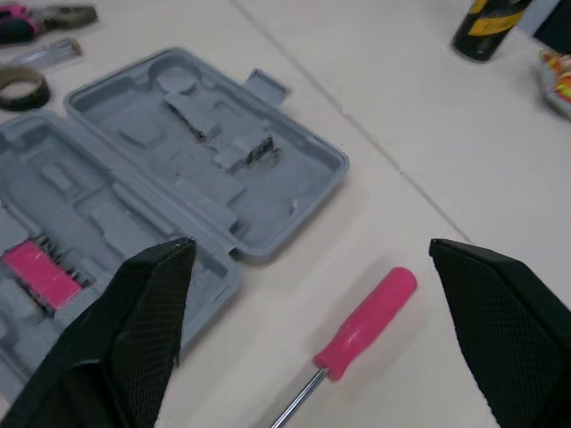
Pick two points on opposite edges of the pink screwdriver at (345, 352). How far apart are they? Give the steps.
True size ~ 1.6 cm
Opposite edges: (331, 340), (353, 360)
Size in the image = sqrt((353 - 331)**2 + (360 - 340)**2) = 30 px
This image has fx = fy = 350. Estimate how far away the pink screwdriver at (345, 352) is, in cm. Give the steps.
Depth = focal length * true size / size in the image = 350 * 1.6 / 30 = 18.7 cm
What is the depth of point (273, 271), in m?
0.229
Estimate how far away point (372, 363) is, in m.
0.208
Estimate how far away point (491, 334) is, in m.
0.074
